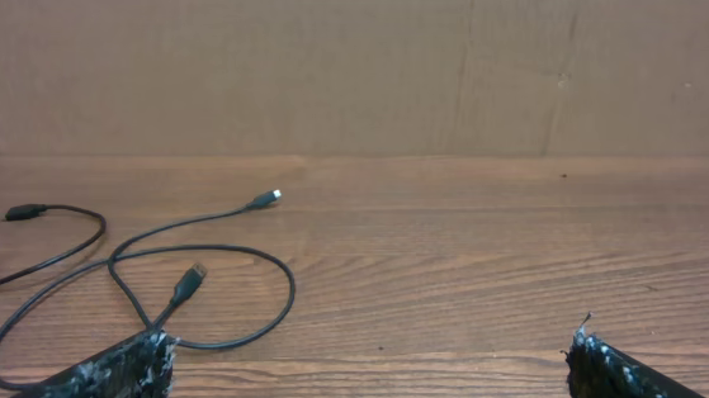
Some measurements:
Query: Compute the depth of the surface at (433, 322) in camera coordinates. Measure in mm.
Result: 325 mm.
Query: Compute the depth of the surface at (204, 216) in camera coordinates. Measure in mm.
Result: 468 mm.
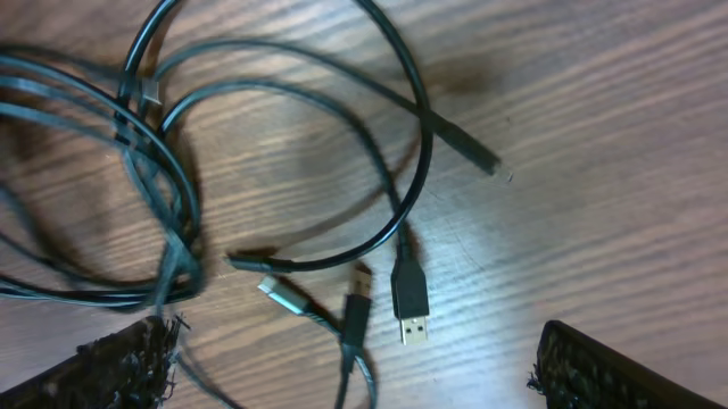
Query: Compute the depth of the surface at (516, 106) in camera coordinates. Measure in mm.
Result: 154 mm.
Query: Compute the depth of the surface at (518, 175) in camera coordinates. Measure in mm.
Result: 166 mm.
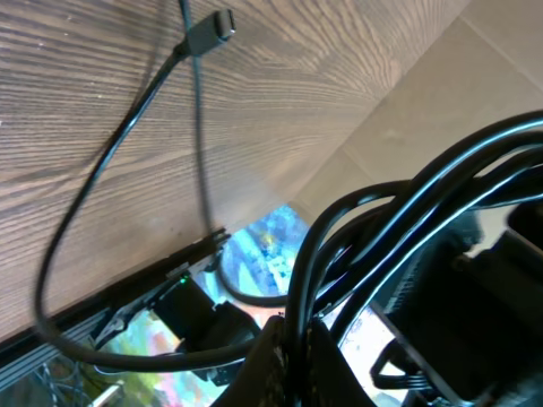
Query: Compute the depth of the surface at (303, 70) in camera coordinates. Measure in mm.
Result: 346 mm.
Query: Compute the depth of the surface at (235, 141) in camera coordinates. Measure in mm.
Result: 357 mm.
